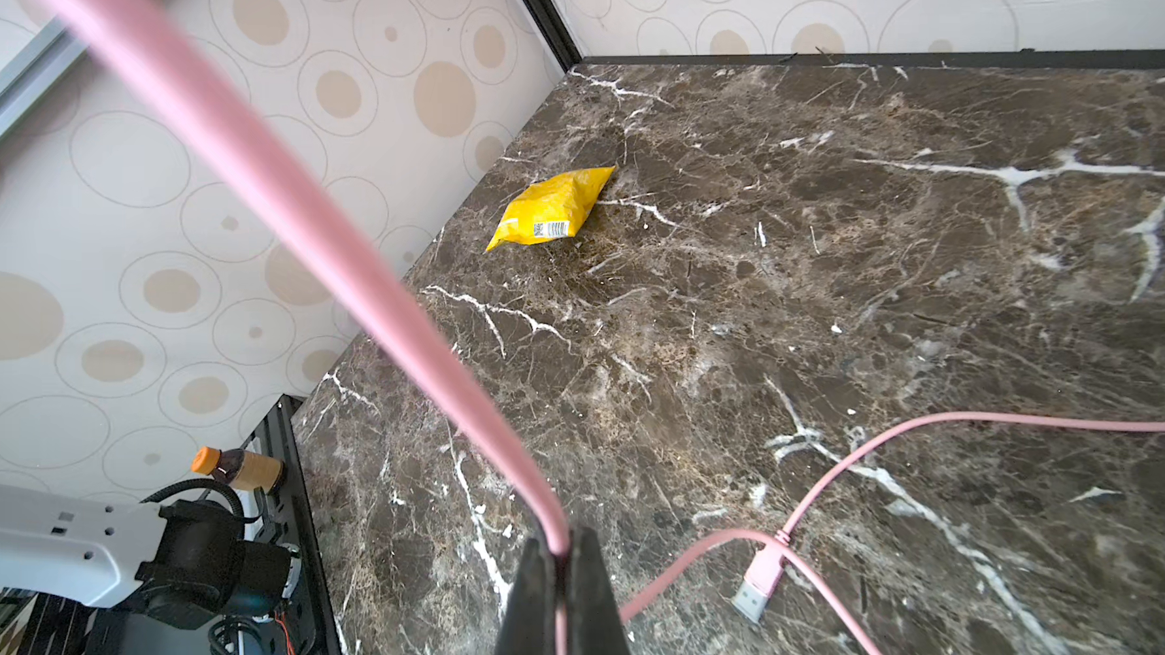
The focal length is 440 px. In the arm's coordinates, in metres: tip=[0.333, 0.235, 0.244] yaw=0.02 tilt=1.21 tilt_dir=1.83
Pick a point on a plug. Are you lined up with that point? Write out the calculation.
Plug: pixel (761, 584)
Where the gripper would land if lowered vertically: (770, 630)
Offset right in the image: about 0.001 m
Offset up in the image: about 0.021 m
Image right, in the arm's axes = (cos(yaw), sin(yaw)) = (cos(0.02), sin(0.02)) = (1.000, 0.020)
Image up, in the arm's axes = (-sin(yaw), cos(yaw)) = (-0.020, 1.000)
Move = offset right * image right + offset up * image up = 0.001 * (1.000, 0.020) + 0.021 * (-0.020, 1.000) = (0.001, 0.021) m
Target = tip + move = (0.333, 0.235) + (0.001, 0.021) = (0.334, 0.256) m
Length of the move = sqrt(0.001^2 + 0.021^2) = 0.021 m
Lined up (within 0.02 m)? 0.021 >= 0.02, so no
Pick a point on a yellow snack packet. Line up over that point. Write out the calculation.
Yellow snack packet: pixel (549, 208)
Where the gripper would land if lowered vertically: (770, 630)
Offset right in the image: about -0.116 m
Offset up in the image: about 0.352 m
Image right, in the arm's axes = (cos(yaw), sin(yaw)) = (cos(0.02), sin(0.02)) = (1.000, 0.020)
Image up, in the arm's axes = (-sin(yaw), cos(yaw)) = (-0.020, 1.000)
Move = offset right * image right + offset up * image up = -0.116 * (1.000, 0.020) + 0.352 * (-0.020, 1.000) = (-0.123, 0.350) m
Target = tip + move = (0.333, 0.235) + (-0.123, 0.350) = (0.210, 0.585) m
Length of the move = sqrt((-0.123)^2 + 0.350^2) = 0.371 m
Lined up before the move (within 0.02 m)? 0.371 >= 0.02, so no
